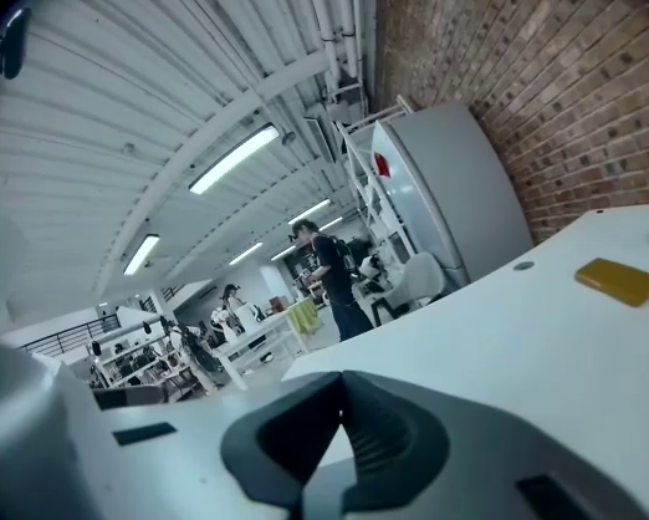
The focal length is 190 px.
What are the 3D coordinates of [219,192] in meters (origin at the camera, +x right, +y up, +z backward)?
(-1.754, 1.144, -2.909)

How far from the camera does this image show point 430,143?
79.9cm

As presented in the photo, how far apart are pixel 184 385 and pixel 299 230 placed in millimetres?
3606

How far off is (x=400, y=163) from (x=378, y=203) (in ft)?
4.168

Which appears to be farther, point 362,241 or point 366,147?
point 362,241

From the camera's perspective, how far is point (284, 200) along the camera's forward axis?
4004mm

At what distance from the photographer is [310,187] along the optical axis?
3.948 metres

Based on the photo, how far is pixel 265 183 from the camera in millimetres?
3442

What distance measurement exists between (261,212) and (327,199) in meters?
1.463

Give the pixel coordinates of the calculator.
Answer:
[618, 281]

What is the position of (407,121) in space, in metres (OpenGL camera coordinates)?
(0.410, 0.734, -0.816)

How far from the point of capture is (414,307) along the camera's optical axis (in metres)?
2.209

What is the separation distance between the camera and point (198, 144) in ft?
5.486

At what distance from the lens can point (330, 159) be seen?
10.122 feet

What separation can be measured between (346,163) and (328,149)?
48.4 centimetres

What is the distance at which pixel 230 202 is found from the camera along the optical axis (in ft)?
11.052

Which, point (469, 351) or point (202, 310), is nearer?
point (469, 351)

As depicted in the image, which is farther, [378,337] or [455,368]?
[378,337]
